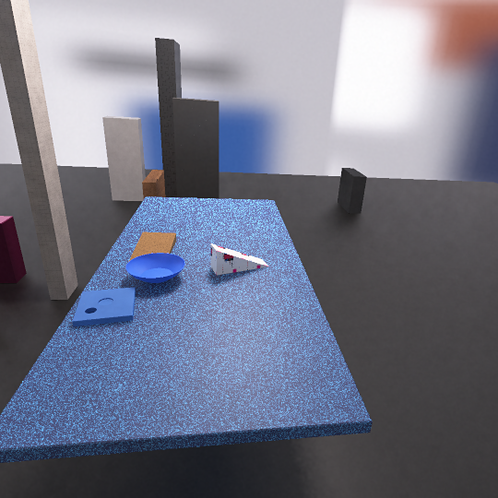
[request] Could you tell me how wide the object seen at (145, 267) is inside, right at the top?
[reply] 0.16 metres.
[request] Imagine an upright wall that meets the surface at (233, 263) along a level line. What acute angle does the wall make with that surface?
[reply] 0°.
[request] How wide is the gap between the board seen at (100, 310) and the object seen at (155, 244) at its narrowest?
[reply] 0.17 metres.
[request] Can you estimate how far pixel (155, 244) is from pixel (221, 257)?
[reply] 0.29 metres.
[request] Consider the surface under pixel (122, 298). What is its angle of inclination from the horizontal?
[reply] 0°.
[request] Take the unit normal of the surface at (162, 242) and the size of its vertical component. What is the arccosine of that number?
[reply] 9°.
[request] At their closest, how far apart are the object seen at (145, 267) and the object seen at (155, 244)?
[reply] 0.03 metres.
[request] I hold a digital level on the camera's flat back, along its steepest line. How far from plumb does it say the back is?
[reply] 24°.
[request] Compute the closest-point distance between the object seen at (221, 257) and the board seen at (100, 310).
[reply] 0.23 metres.
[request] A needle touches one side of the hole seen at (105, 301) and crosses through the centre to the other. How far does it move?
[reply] 0.03 metres.
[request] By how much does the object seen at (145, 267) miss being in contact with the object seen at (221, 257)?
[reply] 0.08 metres.
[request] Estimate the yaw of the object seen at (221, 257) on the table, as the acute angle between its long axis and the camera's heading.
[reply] 67°.
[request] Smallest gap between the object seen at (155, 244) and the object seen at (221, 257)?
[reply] 0.14 metres.
